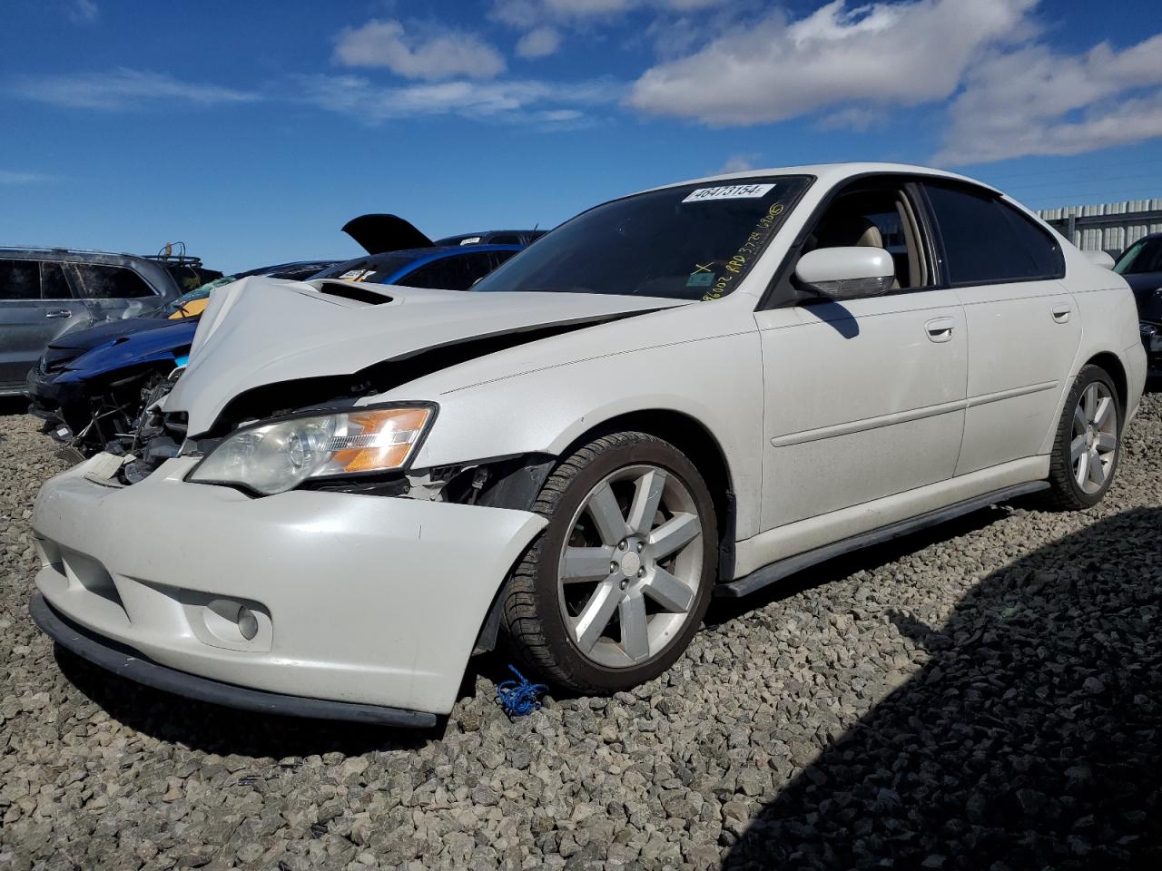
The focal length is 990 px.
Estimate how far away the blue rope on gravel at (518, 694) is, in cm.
268.9
